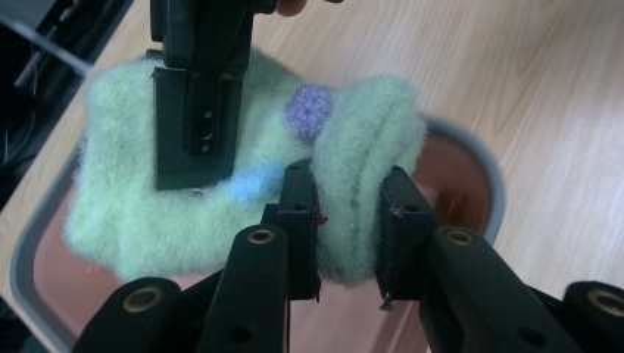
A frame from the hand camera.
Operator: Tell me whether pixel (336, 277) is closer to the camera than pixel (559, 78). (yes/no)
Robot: yes
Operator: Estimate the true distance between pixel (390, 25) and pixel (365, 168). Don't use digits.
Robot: twenty-three centimetres
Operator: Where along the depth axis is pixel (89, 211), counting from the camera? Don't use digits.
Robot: nine centimetres
